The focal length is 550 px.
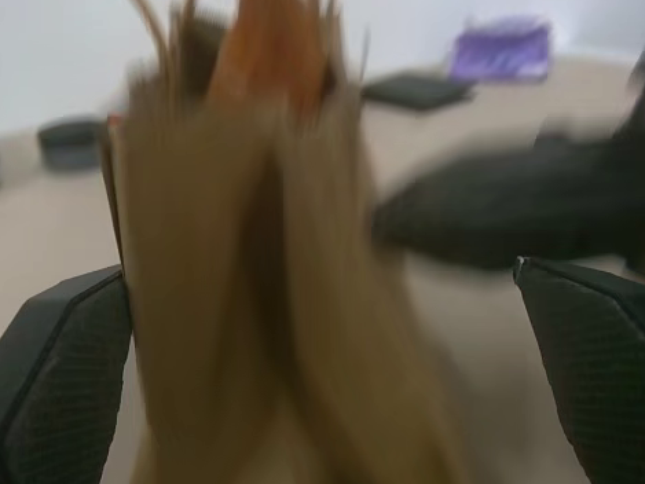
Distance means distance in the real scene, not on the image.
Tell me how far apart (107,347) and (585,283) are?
7.3 cm

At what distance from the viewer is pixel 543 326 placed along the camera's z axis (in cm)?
9.8

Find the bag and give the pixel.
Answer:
[255,333]

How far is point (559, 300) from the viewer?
0.303ft

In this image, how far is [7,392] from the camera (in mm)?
59

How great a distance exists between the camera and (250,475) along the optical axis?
0.452 ft

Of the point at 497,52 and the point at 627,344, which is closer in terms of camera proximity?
the point at 627,344

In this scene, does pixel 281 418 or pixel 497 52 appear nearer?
pixel 281 418

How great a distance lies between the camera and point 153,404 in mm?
103

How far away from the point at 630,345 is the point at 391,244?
7.6 centimetres

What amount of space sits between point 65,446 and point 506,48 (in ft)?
2.409

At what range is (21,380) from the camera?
60 mm

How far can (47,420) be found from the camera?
63mm

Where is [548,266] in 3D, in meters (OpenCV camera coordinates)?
(0.040, 0.004, 0.099)

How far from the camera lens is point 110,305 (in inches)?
3.25

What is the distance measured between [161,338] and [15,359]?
33 millimetres

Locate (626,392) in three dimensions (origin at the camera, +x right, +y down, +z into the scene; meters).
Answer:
(0.040, 0.020, 0.074)

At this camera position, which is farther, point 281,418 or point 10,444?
point 281,418
